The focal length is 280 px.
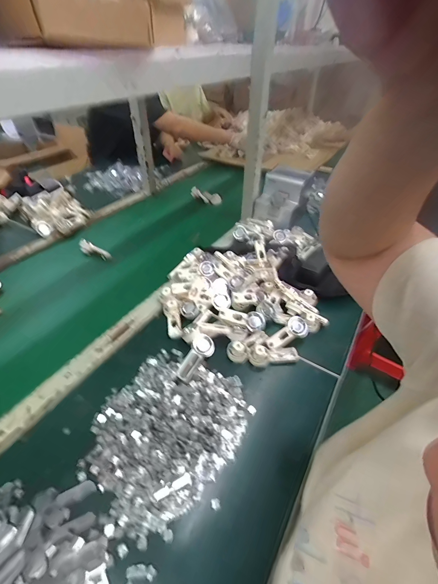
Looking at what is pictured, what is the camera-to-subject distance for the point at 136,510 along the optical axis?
14.84 inches

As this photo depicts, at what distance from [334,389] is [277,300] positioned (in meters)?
0.220

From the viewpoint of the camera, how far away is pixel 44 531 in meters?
0.357

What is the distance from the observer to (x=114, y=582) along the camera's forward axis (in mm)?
327

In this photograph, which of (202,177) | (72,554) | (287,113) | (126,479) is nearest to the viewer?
(72,554)

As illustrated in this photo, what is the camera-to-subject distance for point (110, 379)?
0.503m

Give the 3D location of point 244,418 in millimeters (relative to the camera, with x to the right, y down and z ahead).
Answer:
(42, 210, 474)

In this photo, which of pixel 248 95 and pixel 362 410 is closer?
pixel 362 410

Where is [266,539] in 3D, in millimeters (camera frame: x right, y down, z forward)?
(61, 320, 368)

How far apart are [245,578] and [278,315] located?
418 millimetres

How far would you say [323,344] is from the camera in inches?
25.09

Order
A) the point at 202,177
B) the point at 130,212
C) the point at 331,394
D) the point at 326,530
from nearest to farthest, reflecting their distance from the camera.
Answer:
the point at 326,530 → the point at 331,394 → the point at 130,212 → the point at 202,177

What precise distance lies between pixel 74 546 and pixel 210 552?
6.56 inches

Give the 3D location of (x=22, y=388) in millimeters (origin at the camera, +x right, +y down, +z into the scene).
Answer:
(-387, 190, 559)

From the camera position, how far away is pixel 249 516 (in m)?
0.383

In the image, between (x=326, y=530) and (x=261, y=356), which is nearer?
(x=326, y=530)

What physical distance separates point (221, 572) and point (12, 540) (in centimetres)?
25.7

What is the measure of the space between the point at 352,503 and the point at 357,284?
0.661 feet

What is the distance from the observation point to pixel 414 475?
0.215m

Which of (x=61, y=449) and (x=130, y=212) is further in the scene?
(x=130, y=212)

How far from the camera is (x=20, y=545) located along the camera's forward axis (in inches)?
13.53

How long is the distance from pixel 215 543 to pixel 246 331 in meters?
0.335

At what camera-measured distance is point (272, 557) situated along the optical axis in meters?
0.354
